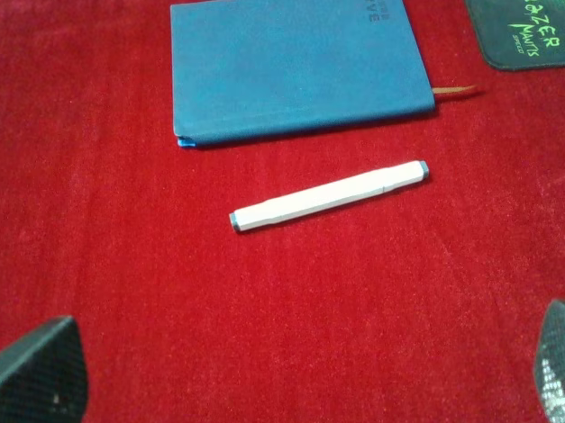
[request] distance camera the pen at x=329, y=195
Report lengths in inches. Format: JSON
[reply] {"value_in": 15.8}
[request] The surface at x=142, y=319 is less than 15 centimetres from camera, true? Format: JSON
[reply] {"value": false}
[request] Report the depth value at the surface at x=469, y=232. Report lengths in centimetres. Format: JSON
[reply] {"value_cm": 38.8}
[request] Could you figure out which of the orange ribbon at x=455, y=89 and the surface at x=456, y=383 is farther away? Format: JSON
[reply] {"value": "orange ribbon at x=455, y=89"}
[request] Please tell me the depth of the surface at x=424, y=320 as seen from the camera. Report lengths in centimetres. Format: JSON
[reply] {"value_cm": 35.7}
